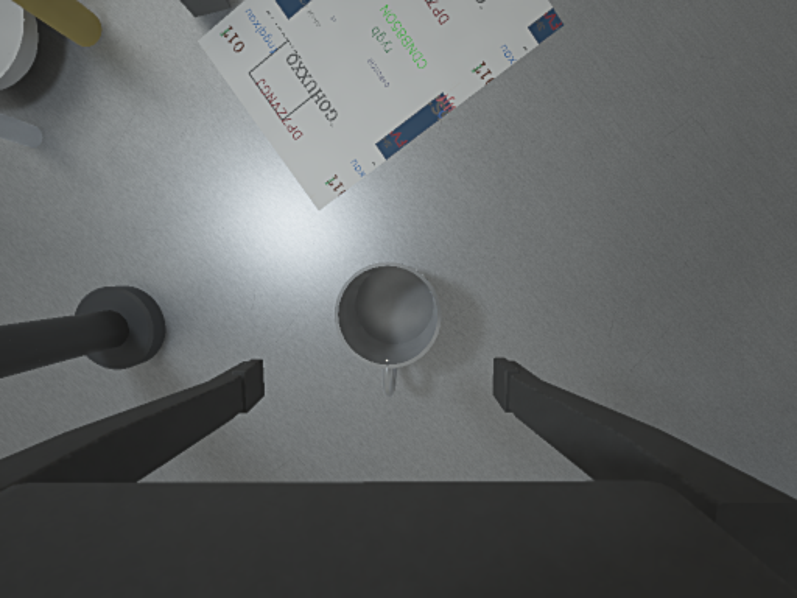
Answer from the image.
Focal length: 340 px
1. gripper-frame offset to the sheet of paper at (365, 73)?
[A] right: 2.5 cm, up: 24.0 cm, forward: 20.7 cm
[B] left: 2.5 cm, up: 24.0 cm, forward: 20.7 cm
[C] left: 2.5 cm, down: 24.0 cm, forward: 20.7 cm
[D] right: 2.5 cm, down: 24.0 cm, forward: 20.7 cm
B
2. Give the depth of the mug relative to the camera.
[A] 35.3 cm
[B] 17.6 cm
A
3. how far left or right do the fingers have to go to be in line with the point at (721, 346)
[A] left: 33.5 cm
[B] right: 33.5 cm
B
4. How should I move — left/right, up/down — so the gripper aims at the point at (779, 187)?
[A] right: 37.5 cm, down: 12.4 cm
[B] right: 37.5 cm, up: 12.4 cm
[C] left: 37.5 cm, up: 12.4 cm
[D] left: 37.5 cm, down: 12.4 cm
B
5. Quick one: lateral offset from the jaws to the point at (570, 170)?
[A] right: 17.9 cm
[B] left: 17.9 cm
A
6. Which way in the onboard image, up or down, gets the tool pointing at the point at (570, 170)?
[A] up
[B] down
A
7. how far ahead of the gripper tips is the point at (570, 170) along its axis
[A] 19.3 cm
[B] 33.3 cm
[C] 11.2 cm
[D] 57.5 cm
A
